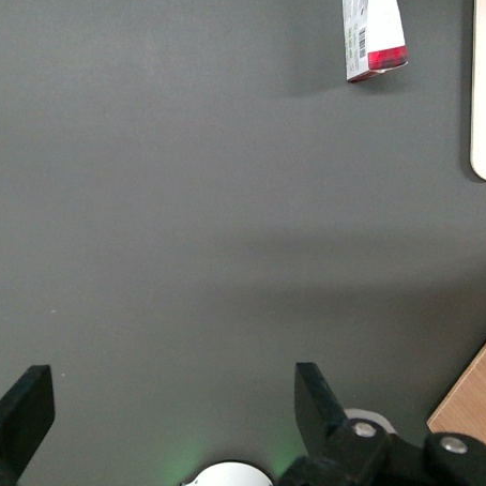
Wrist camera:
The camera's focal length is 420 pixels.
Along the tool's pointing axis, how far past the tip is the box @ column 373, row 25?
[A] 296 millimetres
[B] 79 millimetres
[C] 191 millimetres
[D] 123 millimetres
A
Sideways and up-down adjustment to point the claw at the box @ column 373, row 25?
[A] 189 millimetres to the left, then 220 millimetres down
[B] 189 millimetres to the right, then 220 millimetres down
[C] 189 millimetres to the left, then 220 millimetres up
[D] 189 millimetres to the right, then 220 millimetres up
D
